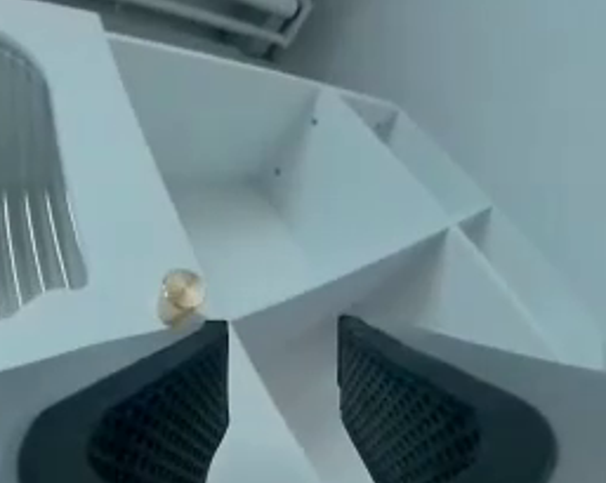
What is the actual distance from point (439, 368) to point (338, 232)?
0.531m

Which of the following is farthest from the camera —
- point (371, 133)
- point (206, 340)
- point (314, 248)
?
point (314, 248)

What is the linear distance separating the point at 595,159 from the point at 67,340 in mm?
1092

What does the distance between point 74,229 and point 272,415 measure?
130mm

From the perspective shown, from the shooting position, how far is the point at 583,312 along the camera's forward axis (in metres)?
0.617

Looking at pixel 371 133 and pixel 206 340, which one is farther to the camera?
pixel 371 133

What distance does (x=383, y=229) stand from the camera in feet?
1.811

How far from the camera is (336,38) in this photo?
3.871 ft

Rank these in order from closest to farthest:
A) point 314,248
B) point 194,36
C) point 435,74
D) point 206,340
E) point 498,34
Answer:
point 206,340, point 314,248, point 498,34, point 435,74, point 194,36

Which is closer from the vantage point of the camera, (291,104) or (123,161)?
(123,161)

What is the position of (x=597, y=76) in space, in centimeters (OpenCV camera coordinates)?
(77.4, -37.2, 71.6)

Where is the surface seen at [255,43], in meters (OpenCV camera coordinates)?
(-0.187, -0.798, 1.285)

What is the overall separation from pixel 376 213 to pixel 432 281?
13.2 centimetres

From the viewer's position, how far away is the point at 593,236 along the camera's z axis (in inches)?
32.55

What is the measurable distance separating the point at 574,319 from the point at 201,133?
755 millimetres

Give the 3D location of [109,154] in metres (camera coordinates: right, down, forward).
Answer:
(-0.119, -0.049, 0.197)

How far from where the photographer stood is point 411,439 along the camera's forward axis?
79 millimetres

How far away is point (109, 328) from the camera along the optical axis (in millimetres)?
146

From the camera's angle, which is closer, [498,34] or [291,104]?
[291,104]

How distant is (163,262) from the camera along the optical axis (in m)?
0.180

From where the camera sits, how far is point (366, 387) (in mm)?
97

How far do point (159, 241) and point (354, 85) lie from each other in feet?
3.828

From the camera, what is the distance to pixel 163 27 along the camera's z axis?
3.275 feet
